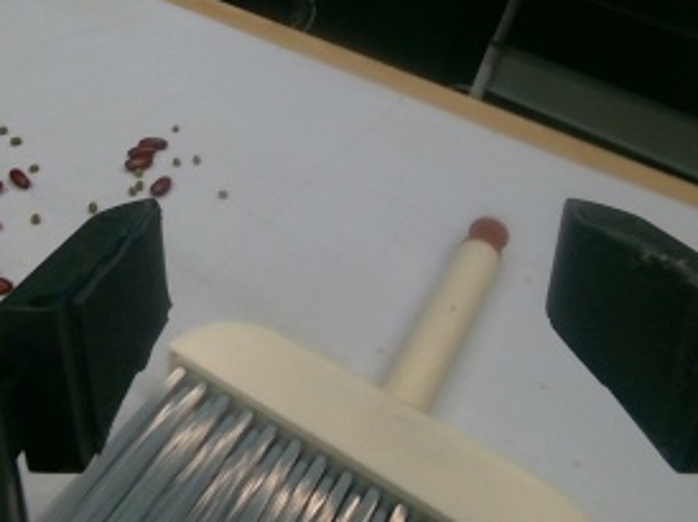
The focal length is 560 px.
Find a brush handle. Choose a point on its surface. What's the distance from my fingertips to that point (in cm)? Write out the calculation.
Where the fingertips would meet: pixel (358, 248), depth ≈ 11.2 cm
Brush handle: pixel (421, 362), depth ≈ 23.1 cm
Ahead = object depth - fingertip depth = 23.1 - 11.2 = 11.9 cm
Right of the fingertips ≈ 3.6 cm
Down from the fingertips ≈ 5.5 cm
Distance = sqrt(ahead^2 + right^2 + down^2) = sqrt(11.9^2 + 3.6^2 + 5.5^2) = 13.6 cm
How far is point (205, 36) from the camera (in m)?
0.479
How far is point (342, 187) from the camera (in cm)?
33.9
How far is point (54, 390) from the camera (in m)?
0.065
